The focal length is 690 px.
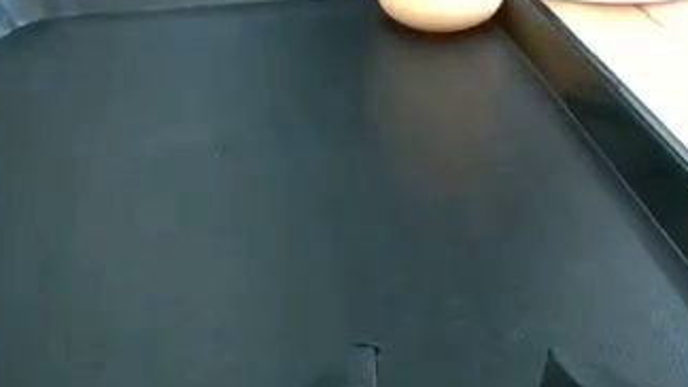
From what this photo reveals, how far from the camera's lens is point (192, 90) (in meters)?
0.390

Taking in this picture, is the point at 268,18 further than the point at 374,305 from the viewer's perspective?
Yes

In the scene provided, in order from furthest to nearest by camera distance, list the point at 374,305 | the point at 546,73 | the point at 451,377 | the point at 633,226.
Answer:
the point at 546,73, the point at 633,226, the point at 374,305, the point at 451,377

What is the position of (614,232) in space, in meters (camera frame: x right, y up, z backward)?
(0.111, -0.016, -0.273)

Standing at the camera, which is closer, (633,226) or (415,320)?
(415,320)

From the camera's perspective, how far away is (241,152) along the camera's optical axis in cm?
33.7

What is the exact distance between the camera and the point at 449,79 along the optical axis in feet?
1.279

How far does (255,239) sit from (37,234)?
0.291ft

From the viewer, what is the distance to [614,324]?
0.764ft

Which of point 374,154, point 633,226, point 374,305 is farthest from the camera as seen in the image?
point 374,154

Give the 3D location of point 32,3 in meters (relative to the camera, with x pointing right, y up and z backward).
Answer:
(-0.196, 0.119, -0.472)

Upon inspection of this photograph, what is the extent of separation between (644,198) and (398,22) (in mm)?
224

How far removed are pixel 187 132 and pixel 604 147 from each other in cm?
20.1

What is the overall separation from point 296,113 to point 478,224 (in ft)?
0.412

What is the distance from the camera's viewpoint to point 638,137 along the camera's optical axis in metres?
0.298

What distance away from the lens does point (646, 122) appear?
29.7 centimetres

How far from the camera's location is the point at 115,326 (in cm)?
24.5

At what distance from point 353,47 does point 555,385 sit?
353 mm

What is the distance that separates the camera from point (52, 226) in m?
0.295

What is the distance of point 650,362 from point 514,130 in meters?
0.152

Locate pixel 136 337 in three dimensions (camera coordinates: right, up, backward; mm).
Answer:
(-71, -49, -241)

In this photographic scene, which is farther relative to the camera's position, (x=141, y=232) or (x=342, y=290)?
(x=141, y=232)

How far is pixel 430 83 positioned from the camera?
1.266 ft
